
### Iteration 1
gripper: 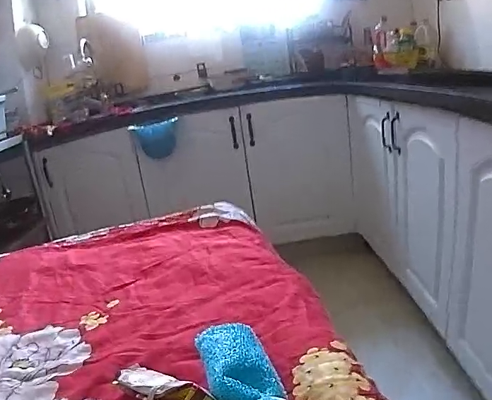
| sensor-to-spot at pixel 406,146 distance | 118 centimeters |
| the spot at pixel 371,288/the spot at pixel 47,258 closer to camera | the spot at pixel 47,258 |
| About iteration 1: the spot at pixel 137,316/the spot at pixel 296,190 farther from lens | the spot at pixel 296,190 |

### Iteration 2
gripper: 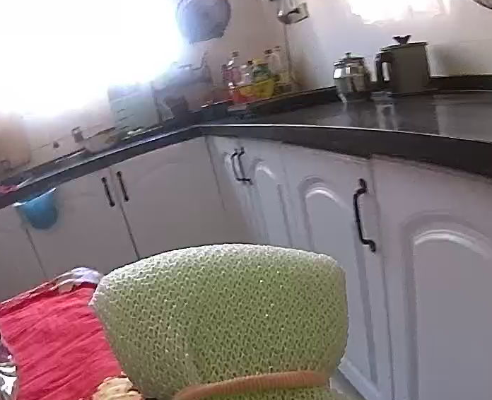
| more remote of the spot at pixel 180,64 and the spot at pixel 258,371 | the spot at pixel 180,64 |
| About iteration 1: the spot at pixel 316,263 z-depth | 175 centimeters |

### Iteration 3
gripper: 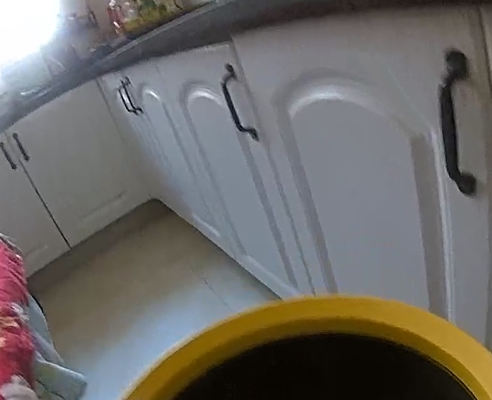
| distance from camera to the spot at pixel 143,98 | 121 centimeters |

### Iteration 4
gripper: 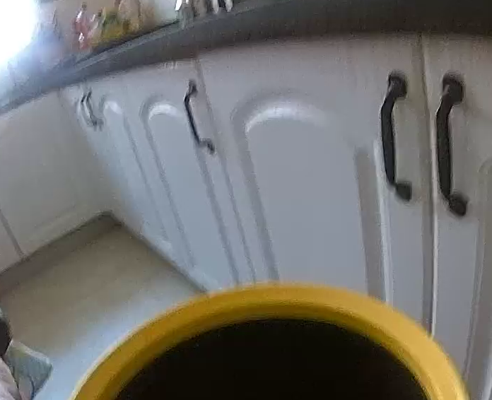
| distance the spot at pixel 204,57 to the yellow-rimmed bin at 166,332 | 43 centimeters |
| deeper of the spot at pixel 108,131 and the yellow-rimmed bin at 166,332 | the spot at pixel 108,131 |
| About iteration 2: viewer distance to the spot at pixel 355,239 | 78 centimeters |
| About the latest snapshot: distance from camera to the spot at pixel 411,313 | 47 centimeters |
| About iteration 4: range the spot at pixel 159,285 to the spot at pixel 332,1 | 118 centimeters |
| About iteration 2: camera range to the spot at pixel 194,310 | 12 centimeters |
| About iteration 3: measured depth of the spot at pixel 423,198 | 41 centimeters |
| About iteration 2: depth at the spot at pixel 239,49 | 227 centimeters |
